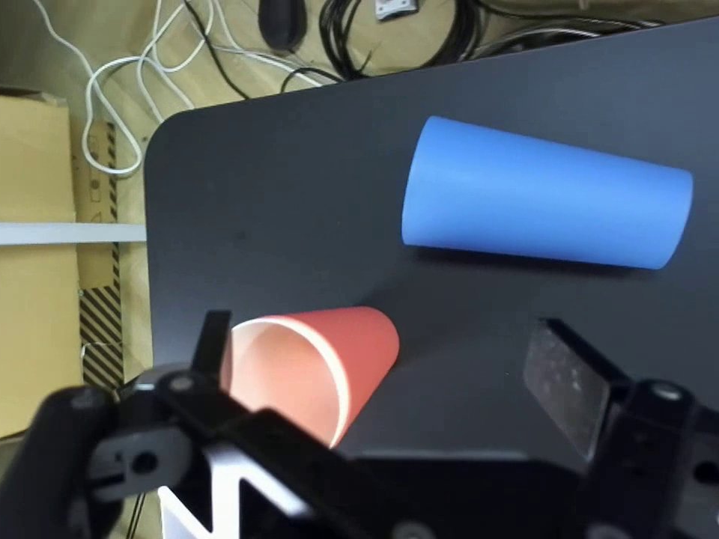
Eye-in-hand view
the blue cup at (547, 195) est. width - 2.8 inches.
